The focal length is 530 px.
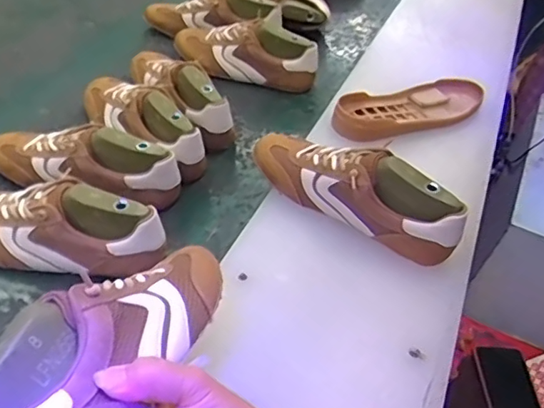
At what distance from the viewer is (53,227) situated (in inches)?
22.25

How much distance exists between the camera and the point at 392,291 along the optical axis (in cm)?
55.8

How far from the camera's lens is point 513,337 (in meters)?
0.849

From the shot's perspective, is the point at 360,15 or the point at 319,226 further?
the point at 360,15

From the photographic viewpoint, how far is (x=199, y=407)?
31.3cm

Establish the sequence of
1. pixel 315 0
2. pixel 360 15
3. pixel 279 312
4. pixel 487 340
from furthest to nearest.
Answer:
pixel 360 15
pixel 315 0
pixel 487 340
pixel 279 312

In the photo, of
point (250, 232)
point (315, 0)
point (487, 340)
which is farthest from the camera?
point (315, 0)

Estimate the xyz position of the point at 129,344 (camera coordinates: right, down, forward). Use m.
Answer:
(-0.090, 0.089, 0.338)

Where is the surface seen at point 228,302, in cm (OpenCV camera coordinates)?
(-4.3, 9.7, 52.7)

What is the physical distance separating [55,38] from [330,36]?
0.555m

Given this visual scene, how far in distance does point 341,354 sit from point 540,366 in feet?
1.525

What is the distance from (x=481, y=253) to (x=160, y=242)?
1.731 feet

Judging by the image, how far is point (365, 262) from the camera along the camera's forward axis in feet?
1.919

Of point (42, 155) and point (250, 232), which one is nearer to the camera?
point (250, 232)

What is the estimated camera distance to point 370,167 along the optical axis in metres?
0.560

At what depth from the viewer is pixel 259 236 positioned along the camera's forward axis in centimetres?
59.3

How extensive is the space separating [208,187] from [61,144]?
0.647ft

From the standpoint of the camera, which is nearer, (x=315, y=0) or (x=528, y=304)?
(x=528, y=304)

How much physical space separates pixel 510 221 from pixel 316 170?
1.227ft

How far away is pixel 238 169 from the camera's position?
0.776m

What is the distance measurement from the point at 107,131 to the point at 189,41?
14.90 inches

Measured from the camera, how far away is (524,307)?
0.855 metres

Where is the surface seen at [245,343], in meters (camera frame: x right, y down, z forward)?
(-0.025, 0.130, 0.495)
